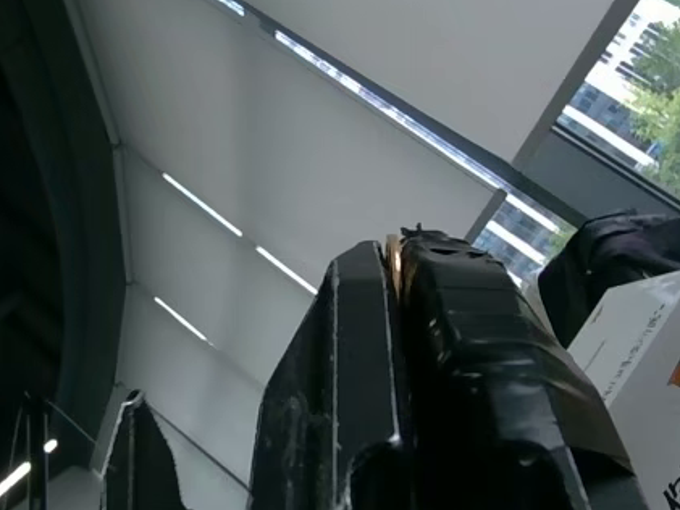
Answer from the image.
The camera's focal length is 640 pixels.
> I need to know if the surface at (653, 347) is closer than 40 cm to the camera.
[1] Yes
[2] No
1
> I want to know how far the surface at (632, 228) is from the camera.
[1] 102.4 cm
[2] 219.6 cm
1
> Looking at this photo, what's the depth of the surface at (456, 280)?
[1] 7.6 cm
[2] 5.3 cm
1
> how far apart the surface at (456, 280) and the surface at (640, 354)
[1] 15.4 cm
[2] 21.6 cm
2
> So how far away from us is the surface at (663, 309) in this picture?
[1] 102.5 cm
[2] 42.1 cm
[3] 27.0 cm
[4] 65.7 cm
3
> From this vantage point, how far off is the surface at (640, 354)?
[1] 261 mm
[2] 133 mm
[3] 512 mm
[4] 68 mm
1
